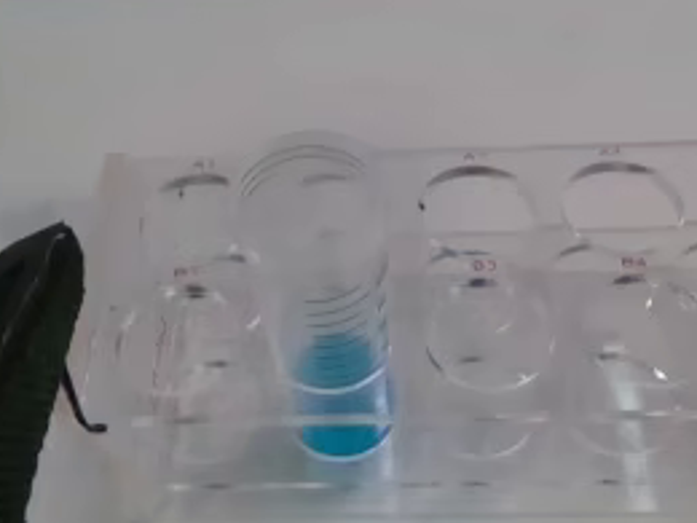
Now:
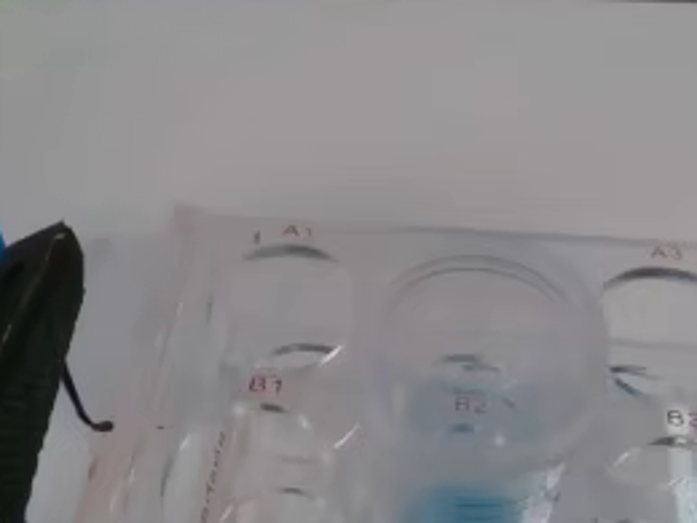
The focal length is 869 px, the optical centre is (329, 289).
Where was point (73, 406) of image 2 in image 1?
hidden
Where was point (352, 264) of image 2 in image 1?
[244, 184]
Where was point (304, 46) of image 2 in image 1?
[207, 30]
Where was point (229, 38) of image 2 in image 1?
[143, 28]
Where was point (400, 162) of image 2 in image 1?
[293, 118]
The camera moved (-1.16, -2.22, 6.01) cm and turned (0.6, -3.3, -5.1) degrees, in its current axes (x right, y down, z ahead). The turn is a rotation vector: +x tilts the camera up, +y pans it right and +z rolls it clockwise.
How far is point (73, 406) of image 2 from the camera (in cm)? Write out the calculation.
Same point in image 1: hidden, so can't triangulate
Depth by eye ~ 23.8 cm
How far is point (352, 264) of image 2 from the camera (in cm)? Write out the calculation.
Same point in image 1: (244, 184)
Lens distortion: small
Without the rotation = (244, 184) rotated by (-0.6, 3.3, 5.1) degrees = (304, 189)
Shift in y = 189 - 264 = -75 px
Pixels from centre = 189 - 289 = -100 px
Depth = (focal length * move down - pixels from centre * move ahead) / shift = (869 * (-2.22) - (-100) * 6.01) / (-75) = (-1929.18 - (-601)) / (-75) = -1328.18 / (-75) = 17.7 cm
